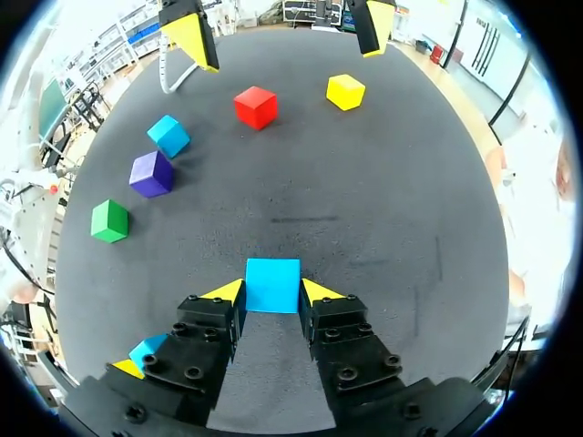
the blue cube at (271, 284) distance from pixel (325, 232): 2.5in
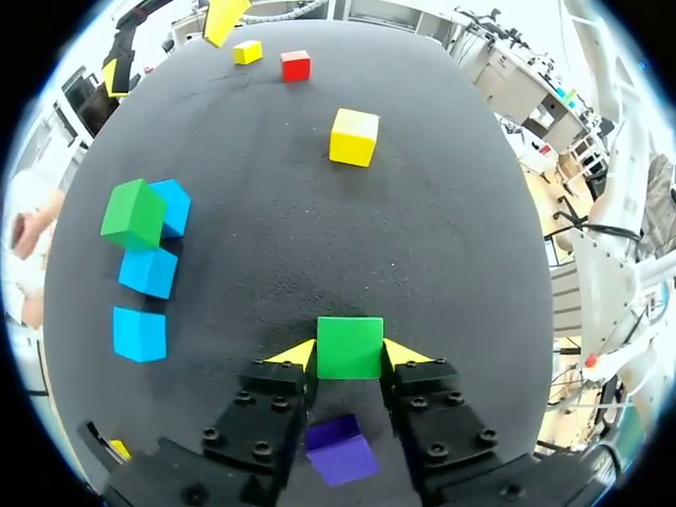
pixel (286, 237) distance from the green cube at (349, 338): 2.9in
